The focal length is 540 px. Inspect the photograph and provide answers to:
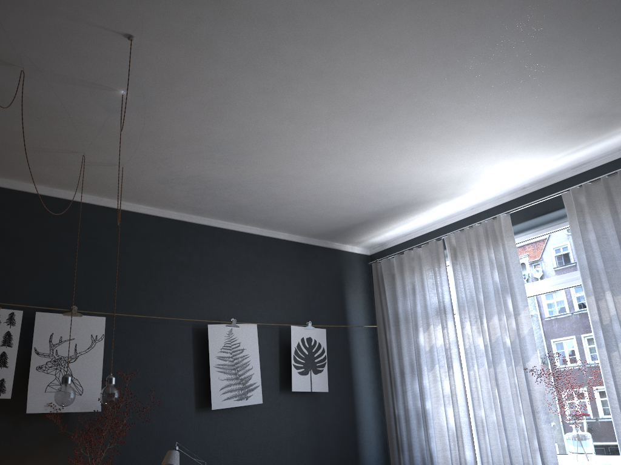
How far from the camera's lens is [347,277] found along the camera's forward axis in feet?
18.2

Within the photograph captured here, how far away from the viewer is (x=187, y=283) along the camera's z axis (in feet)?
14.5

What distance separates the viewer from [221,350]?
4318 millimetres

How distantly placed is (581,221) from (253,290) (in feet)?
8.81

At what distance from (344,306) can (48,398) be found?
9.32 ft

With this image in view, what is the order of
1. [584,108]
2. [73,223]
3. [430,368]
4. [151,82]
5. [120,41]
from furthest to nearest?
[430,368], [73,223], [584,108], [151,82], [120,41]

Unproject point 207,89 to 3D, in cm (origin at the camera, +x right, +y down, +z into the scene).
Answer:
(-56, -82, 291)

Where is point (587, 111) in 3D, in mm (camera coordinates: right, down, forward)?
(1730, -814, 3361)

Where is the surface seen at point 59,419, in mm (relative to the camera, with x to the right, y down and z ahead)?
(-1621, 1151, 3467)

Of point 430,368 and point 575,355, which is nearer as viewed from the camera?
point 575,355

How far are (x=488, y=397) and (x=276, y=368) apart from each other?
176cm

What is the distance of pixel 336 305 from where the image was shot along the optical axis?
5.35 metres

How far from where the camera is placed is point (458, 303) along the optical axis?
456cm

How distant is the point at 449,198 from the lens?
458cm

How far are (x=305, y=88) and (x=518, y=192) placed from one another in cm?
239

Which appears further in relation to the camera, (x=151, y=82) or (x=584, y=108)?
(x=584, y=108)

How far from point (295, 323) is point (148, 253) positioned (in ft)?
4.88

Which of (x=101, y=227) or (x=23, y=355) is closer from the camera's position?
(x=23, y=355)

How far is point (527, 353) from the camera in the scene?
4026 mm

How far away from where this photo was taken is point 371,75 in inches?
113

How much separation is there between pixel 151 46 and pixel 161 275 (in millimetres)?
2153

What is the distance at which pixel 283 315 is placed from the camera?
491 centimetres

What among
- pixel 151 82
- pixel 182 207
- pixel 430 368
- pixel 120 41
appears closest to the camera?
pixel 120 41
